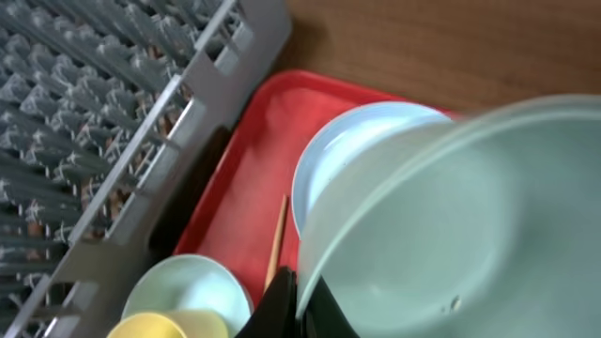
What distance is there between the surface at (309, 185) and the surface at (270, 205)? 4.6 centimeters
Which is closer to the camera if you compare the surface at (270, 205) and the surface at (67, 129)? the surface at (270, 205)
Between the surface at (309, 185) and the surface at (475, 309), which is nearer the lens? the surface at (475, 309)
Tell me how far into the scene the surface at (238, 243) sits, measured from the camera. 31.0 centimeters
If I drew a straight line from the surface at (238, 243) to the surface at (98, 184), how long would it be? 16.6 centimeters
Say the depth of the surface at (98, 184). 32.6 centimeters
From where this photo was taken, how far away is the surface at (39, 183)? 35.3 centimeters
